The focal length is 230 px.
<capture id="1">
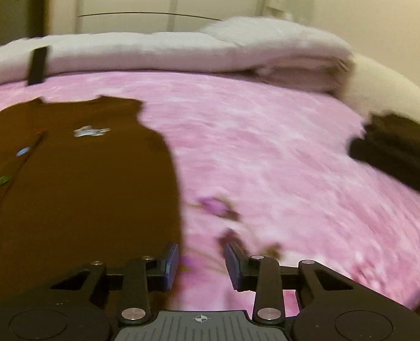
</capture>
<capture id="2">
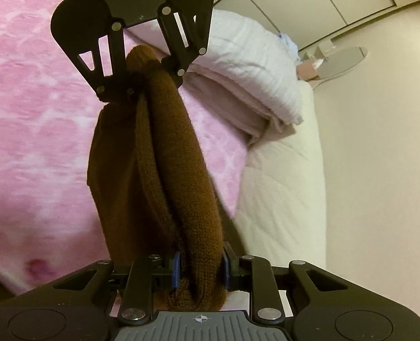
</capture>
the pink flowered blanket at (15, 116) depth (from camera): 39.9 centimeters
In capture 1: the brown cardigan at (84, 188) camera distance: 24.4 centimeters
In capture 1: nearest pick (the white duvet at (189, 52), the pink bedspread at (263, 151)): the pink bedspread
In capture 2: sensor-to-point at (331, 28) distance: 161.3 centimeters
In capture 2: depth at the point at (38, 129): 43.2 centimeters
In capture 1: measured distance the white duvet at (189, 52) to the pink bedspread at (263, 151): 56.1 centimeters
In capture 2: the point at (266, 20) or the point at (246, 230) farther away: the point at (266, 20)
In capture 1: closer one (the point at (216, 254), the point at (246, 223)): the point at (216, 254)
